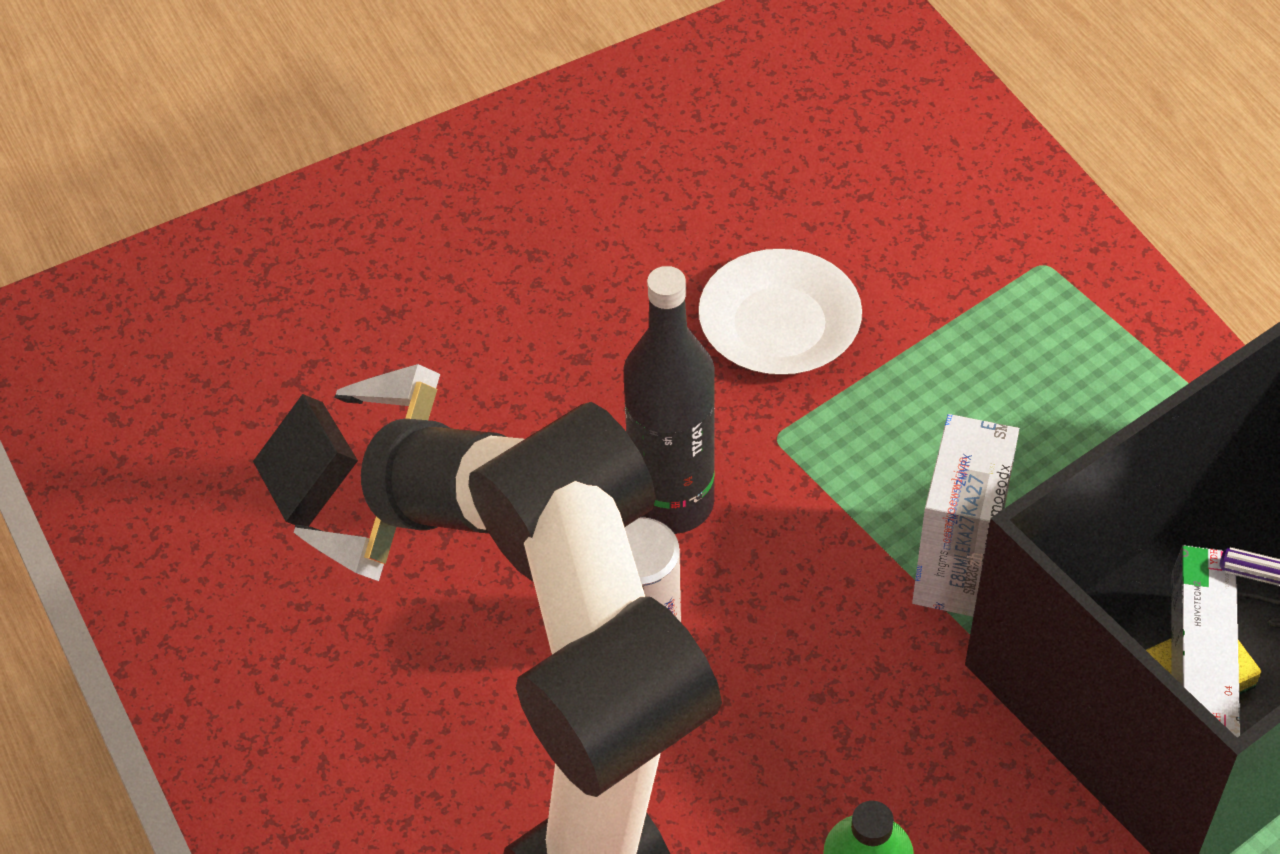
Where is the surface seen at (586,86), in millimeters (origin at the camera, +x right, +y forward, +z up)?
(-56, 2321, 355)

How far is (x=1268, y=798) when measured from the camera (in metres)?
1.738

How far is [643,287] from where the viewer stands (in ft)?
7.067

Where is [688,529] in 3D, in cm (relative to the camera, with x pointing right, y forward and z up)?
(4.3, 198.0, -9.1)

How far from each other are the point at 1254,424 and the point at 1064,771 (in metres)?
0.349

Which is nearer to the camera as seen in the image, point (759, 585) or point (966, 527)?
point (966, 527)

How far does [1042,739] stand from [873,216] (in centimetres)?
59.8

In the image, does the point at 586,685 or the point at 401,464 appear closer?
the point at 586,685

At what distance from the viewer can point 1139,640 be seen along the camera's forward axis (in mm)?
1899

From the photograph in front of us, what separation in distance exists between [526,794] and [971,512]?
431 millimetres

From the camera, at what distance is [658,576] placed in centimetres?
181.2

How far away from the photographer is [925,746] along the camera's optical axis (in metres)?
1.847

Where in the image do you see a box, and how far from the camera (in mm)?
(304, 461), 1638 mm

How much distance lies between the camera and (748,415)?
2058 millimetres

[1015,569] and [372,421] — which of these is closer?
[1015,569]

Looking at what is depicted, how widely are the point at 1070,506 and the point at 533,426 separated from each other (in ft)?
1.728

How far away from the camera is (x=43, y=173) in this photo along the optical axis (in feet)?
10.434

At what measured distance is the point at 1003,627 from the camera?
1795 millimetres
